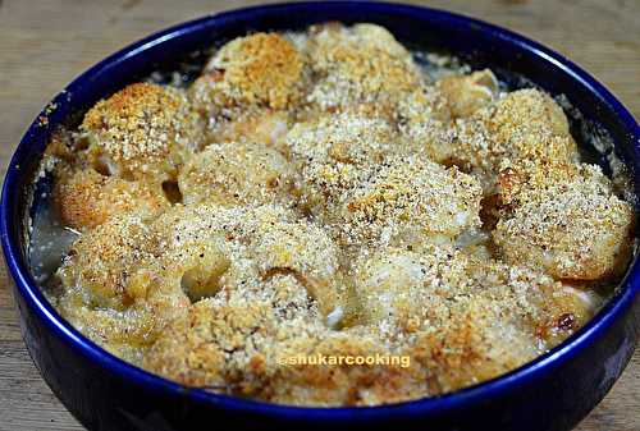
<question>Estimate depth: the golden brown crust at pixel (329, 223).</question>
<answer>roughly 0.57 m</answer>
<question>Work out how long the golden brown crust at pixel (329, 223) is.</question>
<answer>roughly 0.20 m</answer>
